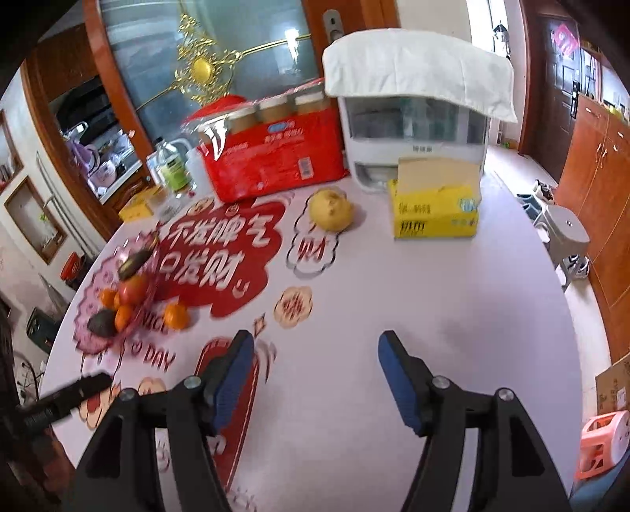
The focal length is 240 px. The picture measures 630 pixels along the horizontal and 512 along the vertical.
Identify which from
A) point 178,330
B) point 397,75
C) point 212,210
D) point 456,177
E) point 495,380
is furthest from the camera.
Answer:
point 212,210

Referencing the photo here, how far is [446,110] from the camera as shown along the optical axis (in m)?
0.269

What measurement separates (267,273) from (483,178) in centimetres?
49.0

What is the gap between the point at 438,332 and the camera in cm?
24.7

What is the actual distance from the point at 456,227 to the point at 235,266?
348mm

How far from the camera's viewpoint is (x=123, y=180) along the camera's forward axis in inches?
44.86

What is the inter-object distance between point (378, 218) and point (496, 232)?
0.689ft

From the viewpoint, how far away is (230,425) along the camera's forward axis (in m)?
0.223

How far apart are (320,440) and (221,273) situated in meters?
0.290

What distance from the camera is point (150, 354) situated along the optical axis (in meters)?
0.299

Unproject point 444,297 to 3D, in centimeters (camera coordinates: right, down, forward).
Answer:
(16.2, 3.2, 27.3)

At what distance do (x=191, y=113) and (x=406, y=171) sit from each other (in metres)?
0.619

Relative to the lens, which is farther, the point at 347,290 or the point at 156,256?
the point at 156,256

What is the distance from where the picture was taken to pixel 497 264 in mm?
280

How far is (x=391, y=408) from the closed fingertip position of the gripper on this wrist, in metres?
0.150

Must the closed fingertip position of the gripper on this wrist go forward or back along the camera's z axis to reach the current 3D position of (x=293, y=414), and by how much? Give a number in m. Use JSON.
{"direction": "forward", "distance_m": 0.095}

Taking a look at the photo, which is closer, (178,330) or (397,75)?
(397,75)

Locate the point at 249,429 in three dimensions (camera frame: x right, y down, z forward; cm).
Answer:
(-7.3, 17.5, 21.7)

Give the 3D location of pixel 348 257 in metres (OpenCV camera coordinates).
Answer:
(0.047, -0.020, 0.343)

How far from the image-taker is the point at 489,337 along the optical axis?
22.4cm

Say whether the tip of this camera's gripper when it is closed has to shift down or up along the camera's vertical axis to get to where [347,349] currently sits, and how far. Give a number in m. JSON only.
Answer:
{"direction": "down", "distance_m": 0.051}

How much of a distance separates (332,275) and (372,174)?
208 millimetres

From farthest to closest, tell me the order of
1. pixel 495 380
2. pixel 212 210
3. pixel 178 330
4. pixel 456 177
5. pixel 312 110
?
pixel 212 210 → pixel 312 110 → pixel 178 330 → pixel 456 177 → pixel 495 380

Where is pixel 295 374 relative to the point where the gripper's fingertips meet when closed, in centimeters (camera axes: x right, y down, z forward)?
(-2.4, 7.9, 12.3)

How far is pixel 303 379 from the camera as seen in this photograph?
0.247 m

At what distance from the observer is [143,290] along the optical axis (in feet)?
1.090

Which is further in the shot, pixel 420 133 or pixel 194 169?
pixel 194 169
